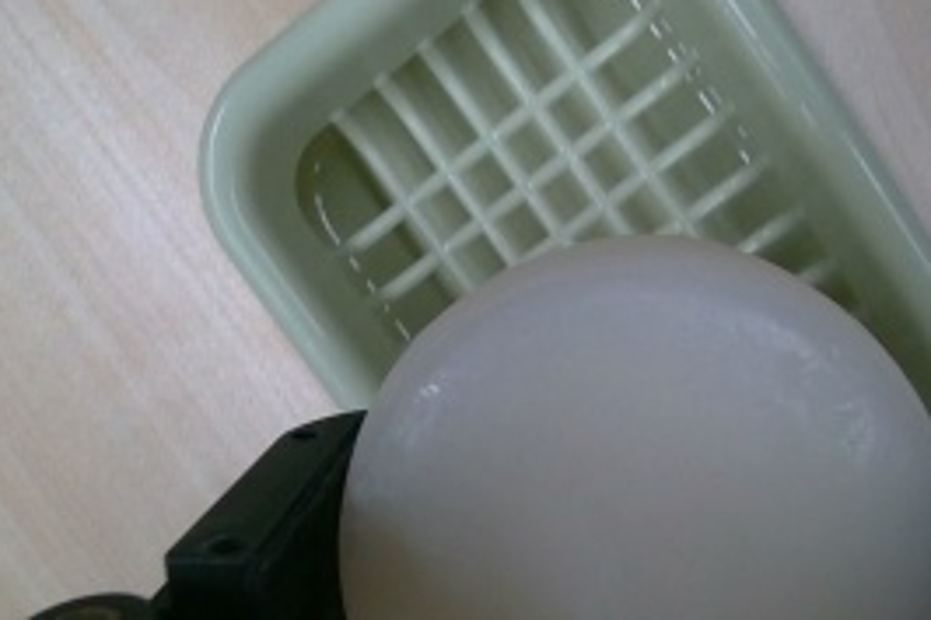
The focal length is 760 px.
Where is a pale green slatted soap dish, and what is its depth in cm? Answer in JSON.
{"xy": [474, 124], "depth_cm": 13.0}
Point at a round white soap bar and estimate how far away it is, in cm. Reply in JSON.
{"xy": [649, 513], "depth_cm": 7.2}
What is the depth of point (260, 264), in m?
0.113
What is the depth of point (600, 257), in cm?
7.5
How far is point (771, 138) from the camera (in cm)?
12.0
